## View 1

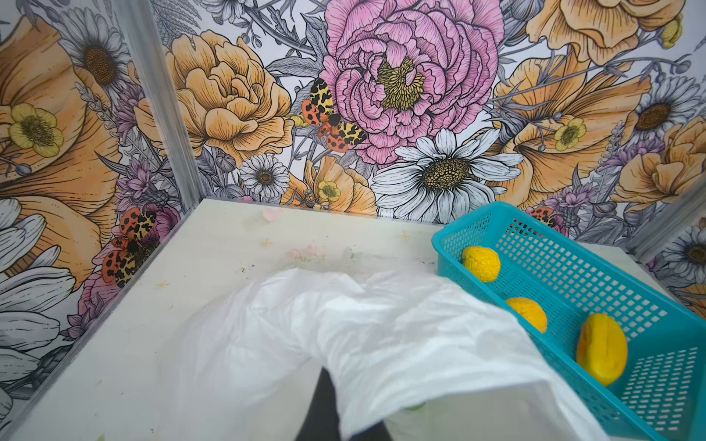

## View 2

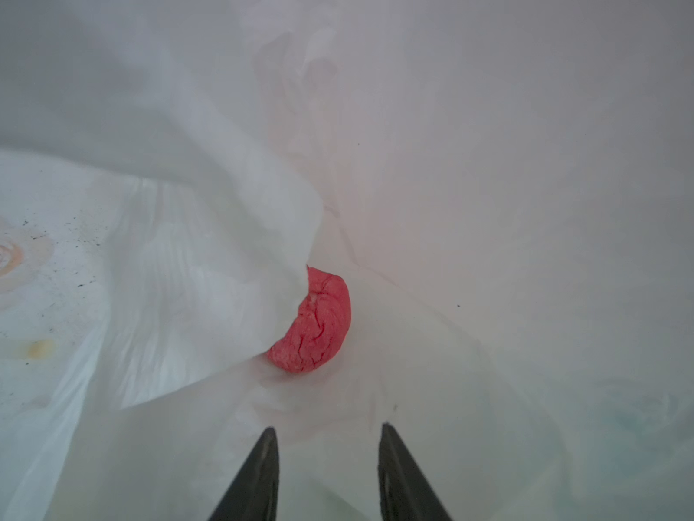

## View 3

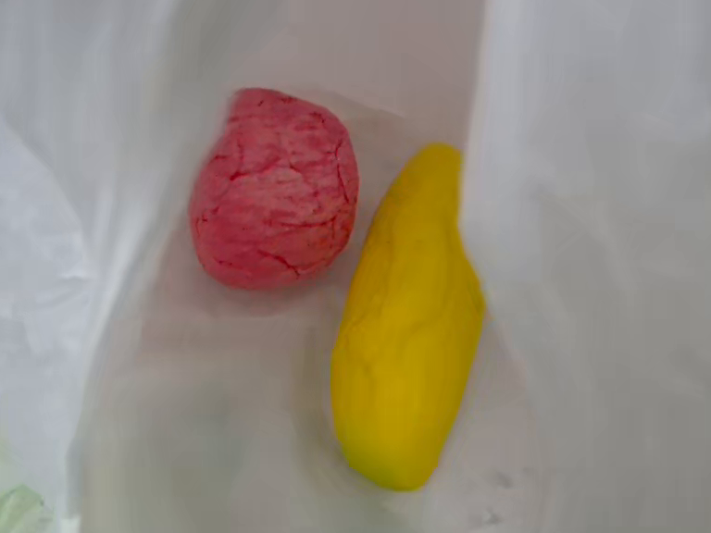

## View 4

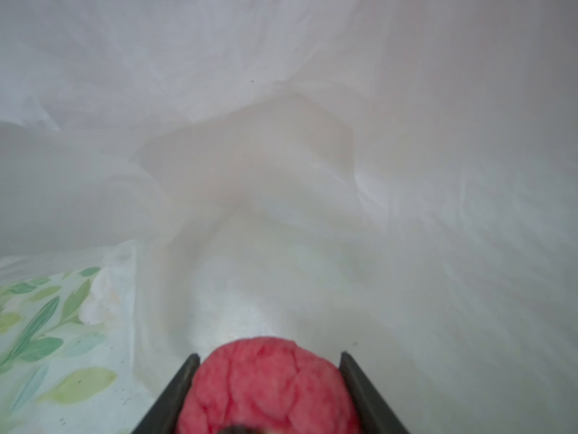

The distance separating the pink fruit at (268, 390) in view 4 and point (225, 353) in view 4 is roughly 1.8 cm.
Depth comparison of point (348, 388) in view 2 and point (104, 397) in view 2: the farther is point (348, 388) in view 2.
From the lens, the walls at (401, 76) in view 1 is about 48.6 cm away.
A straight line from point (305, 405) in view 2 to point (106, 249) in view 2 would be 19.7 cm long.
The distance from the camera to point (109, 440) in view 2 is 14.5 cm.
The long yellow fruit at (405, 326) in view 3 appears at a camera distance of 21.5 cm.
